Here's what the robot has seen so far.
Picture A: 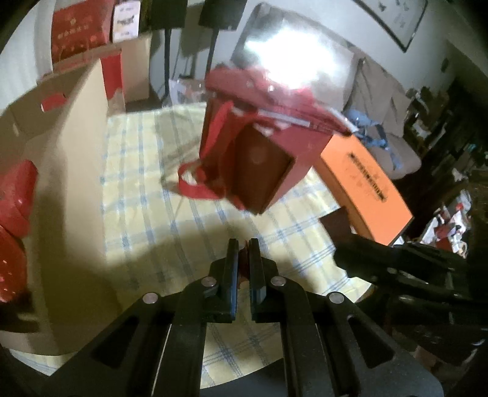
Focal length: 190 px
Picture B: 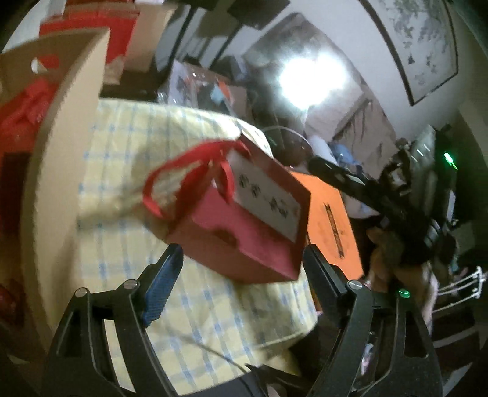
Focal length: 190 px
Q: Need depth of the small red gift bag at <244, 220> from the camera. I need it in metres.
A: The small red gift bag at <244, 220> sits about 0.161 m away.
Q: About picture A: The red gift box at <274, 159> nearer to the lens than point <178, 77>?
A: Yes
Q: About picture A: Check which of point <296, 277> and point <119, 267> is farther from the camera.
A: Point <296, 277> is further.
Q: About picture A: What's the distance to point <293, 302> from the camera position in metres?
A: That's 0.066 m.
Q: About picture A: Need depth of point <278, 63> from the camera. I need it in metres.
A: Looks like 0.726 m.
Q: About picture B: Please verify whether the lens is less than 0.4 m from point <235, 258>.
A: Yes
